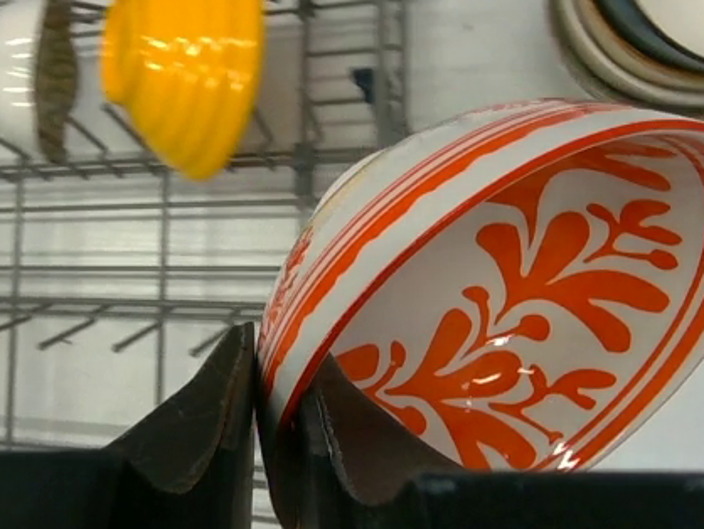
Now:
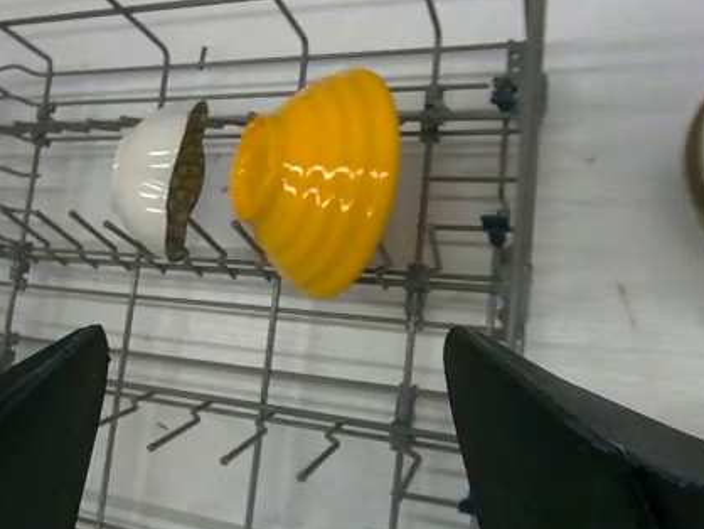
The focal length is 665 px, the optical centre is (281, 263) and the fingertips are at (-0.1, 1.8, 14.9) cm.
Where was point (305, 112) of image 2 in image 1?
out of view
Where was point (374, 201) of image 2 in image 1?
[240, 71]
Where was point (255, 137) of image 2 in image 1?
[118, 15]
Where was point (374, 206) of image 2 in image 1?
[241, 76]
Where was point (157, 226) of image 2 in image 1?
[24, 119]
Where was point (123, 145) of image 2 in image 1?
out of view
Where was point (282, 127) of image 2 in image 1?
[143, 0]
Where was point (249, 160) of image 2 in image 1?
[114, 41]
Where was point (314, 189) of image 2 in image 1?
[178, 63]
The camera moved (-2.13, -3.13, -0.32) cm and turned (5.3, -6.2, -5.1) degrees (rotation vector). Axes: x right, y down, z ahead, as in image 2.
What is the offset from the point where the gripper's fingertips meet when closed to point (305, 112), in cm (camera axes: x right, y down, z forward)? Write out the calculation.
In image 1: out of view, so can't triangulate
Estimated depth ~ 33.2 cm
Right of the camera = (x - centre x) * depth / focal length = (305 - 281) * 33.2 / 665 = 1.2 cm
Down from the camera = (y - centre y) * depth / focal length = (112 - 263) * 33.2 / 665 = -7.5 cm
From the fingertips = (right, down, depth) - fingertips = (1.2, -7.5, 33.2) - (-0.1, 1.8, 14.9) = (1.3, -9.3, 18.3) cm
Would closing now pinch that exact spot? no
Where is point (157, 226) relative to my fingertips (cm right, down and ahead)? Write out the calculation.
In image 1: (24, 119)
Lens distortion: small
Without the rotation = (24, 119) rotated by (-5.3, 6.2, 5.1) degrees = (117, 168)
Disparity in y = 168 - 226 = -58 px
Pixels from centre = 168 - 263 = -95 px
Depth = (focal length * move down - pixels from centre * move ahead) / disparity = (665 * (-3.13) - (-95) * (-0.32)) / (-58) = (-2081.45 - 30.4) / (-58) = -2111.85 / (-58) = 36.4 cm
Right of the camera = (x - centre x) * depth / focal length = (157 - 281) * 36.4 / 665 = -6.8 cm
Down from the camera = (y - centre y) * depth / focal length = (226 - 263) * 36.4 / 665 = -2.0 cm
From the fingertips = (right, down, depth) - fingertips = (-6.8, -2.0, 36.4) - (-0.1, 1.8, 14.9) = (-6.7, -3.8, 21.5) cm
Would closing now pinch that exact spot? no
